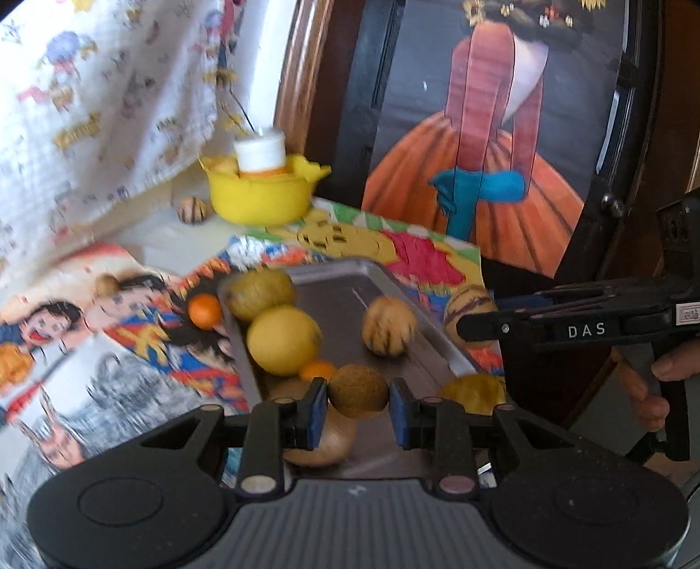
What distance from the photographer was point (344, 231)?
594 mm

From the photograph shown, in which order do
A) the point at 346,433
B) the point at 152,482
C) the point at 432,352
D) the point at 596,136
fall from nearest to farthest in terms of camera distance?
the point at 152,482 → the point at 346,433 → the point at 432,352 → the point at 596,136

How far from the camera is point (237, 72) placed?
54.0 centimetres

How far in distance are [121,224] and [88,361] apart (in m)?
0.26

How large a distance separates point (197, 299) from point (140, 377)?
98mm

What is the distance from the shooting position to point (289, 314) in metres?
0.26

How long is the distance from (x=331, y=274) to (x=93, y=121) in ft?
1.13

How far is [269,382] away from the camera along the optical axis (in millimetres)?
257

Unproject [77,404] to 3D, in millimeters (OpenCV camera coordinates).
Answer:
(-209, 87, 184)

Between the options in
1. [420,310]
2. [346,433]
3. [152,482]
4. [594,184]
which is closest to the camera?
[152,482]

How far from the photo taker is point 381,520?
0.155 feet

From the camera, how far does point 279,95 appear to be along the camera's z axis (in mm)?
593

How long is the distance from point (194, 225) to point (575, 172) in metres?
0.91

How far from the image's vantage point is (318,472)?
7.83 inches

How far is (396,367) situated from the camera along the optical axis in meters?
0.30

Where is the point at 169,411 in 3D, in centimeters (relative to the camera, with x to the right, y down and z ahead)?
(-13.4, 9.2, 21.2)

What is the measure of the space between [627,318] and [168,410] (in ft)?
0.98

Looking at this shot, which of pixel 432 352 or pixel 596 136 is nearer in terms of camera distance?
pixel 432 352

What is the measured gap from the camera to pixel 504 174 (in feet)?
2.55

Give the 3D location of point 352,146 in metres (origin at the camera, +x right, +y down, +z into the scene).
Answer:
(0.004, -0.360, 0.829)

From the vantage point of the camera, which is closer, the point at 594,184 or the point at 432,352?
the point at 432,352

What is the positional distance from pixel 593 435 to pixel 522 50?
97.9cm

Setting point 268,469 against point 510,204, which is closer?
point 268,469
